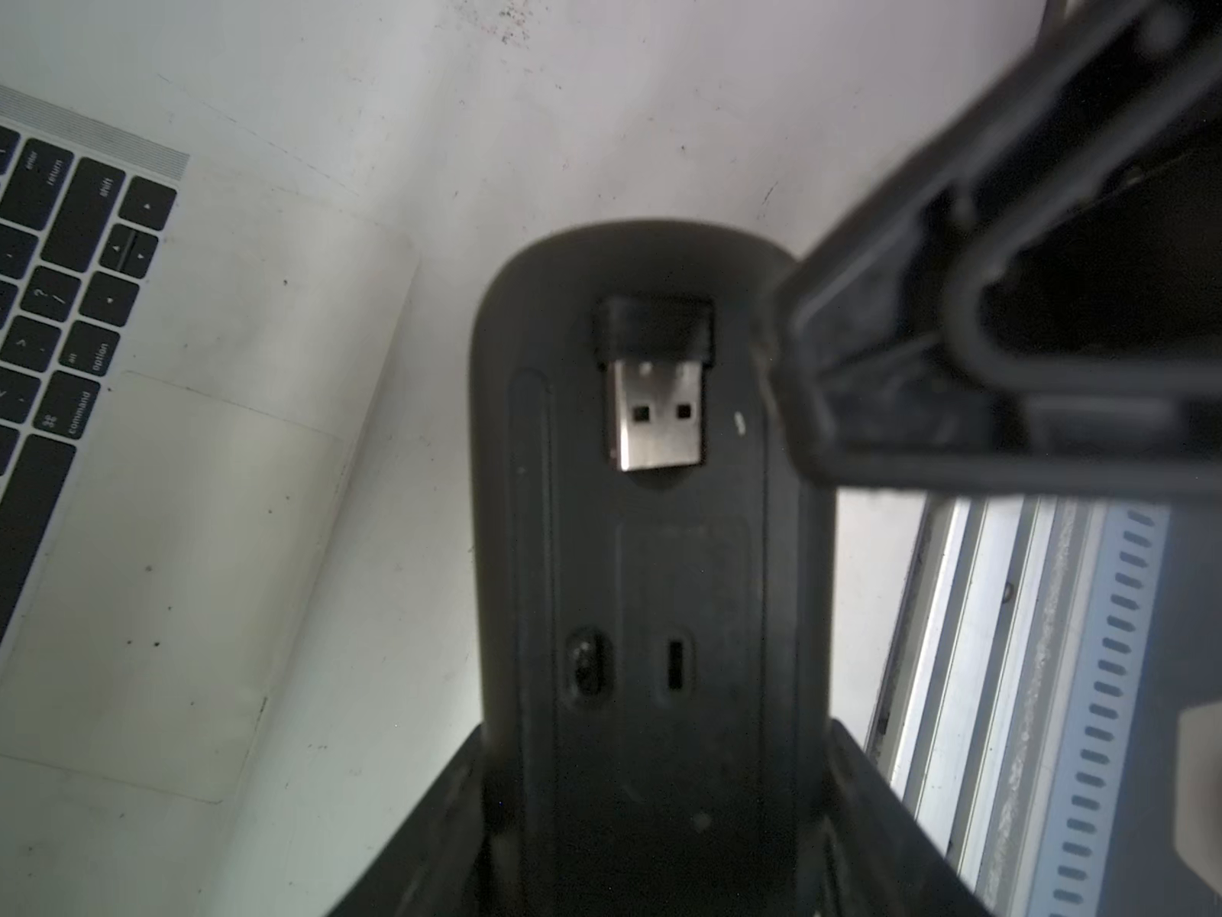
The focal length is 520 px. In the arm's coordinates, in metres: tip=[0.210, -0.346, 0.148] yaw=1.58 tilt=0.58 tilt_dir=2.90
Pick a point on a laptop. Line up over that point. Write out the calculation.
Laptop: at (173, 307)
Where the gripper would land: (668, 743)
Gap right in the image ≈ -0.174 m
Gap up in the image ≈ 0.114 m
Image right, in the arm's axes = (cos(yaw), sin(yaw)) = (cos(1.58), sin(1.58)) = (-0.009, 1.000)
Image up, in the arm's axes = (-sin(yaw), cos(yaw)) = (-1.000, -0.009)
Move = gap right × image right + gap up × image up = -0.174 × (-0.009, 1.000) + 0.114 × (-1.000, -0.009) = (-0.112, -0.175) m
Goal = tip + move = (0.210, -0.346) + (-0.112, -0.175) = (0.098, -0.521) m
Distance to move = √((-0.112)² + (-0.175)²) = 0.208 m
Lined up already (within 0.02 m)? 0.208 ≥ 0.02, so no
